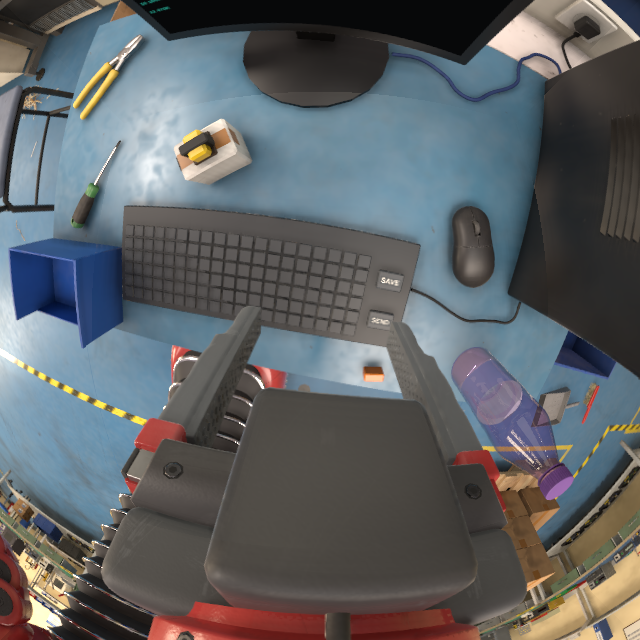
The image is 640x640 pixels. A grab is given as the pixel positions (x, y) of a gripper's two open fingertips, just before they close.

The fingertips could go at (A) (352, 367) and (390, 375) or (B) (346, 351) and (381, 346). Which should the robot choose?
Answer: A

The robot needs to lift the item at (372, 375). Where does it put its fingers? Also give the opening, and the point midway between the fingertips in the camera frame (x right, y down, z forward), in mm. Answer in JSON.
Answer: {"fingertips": [[355, 373], [388, 368]], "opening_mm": 51, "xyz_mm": [79, 76, 428]}

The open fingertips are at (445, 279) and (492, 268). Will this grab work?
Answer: Yes

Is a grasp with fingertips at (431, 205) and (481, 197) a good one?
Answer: No

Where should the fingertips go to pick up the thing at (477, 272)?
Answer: [[440, 244], [493, 241]]

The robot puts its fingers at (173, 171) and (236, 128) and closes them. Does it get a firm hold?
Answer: Yes

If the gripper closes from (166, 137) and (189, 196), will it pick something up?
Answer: No

